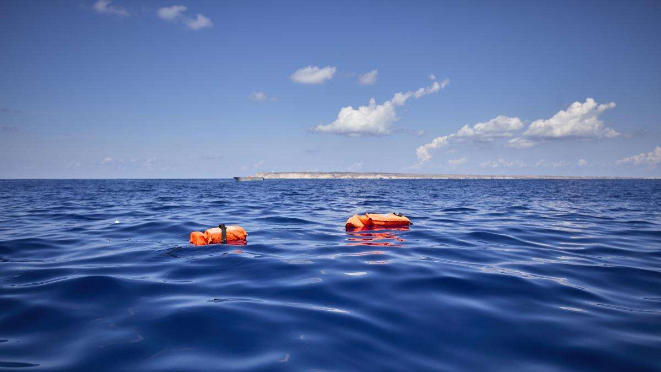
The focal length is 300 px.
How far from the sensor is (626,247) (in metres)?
8.44

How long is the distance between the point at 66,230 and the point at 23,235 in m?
1.14

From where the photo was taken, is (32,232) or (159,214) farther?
(159,214)

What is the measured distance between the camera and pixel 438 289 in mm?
5012

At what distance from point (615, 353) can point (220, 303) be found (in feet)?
15.4

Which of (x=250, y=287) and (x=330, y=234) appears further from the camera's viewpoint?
(x=330, y=234)

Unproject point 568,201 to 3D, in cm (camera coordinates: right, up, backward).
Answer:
(2041, -132, -2617)

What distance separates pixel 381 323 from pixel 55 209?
21.7m

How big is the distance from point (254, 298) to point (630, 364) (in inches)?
173

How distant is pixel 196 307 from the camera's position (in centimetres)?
414

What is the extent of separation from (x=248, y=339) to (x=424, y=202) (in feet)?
75.1

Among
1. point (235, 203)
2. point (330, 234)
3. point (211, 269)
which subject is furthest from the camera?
point (235, 203)

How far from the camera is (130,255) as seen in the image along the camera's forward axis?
7.16 meters

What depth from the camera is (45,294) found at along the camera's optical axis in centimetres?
460

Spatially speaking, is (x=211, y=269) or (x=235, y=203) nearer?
(x=211, y=269)

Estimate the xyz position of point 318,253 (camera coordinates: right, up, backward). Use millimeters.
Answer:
(-304, -1650, -7484)

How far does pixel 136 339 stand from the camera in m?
3.32

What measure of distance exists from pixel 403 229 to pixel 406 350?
7924 millimetres

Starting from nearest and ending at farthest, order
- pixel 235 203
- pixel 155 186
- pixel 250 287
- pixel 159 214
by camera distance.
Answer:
pixel 250 287 → pixel 159 214 → pixel 235 203 → pixel 155 186

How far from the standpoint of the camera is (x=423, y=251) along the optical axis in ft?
25.0

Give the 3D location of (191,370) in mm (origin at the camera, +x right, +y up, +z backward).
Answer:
(-1259, -1676, -2770)

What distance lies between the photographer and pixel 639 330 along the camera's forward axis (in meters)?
3.68

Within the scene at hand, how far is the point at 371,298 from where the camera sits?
4.59 m
